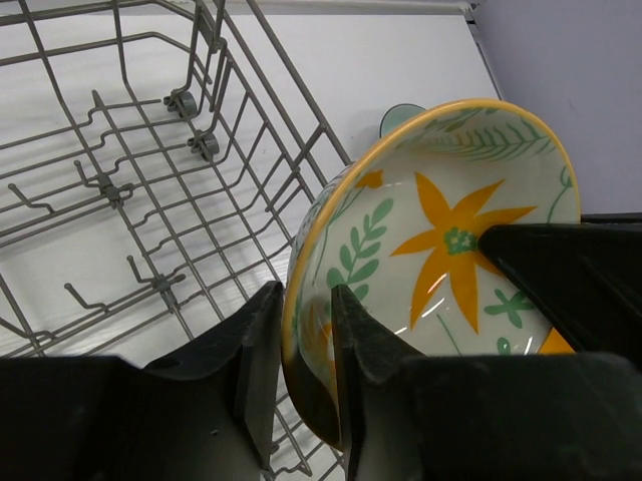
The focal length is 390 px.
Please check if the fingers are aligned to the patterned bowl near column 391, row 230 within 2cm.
No.
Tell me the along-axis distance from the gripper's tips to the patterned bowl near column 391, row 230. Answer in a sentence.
Ignoring sideways offset, the patterned bowl near column 391, row 230 is ahead of the fingertips along the gripper's pointing direction by 2.3cm.
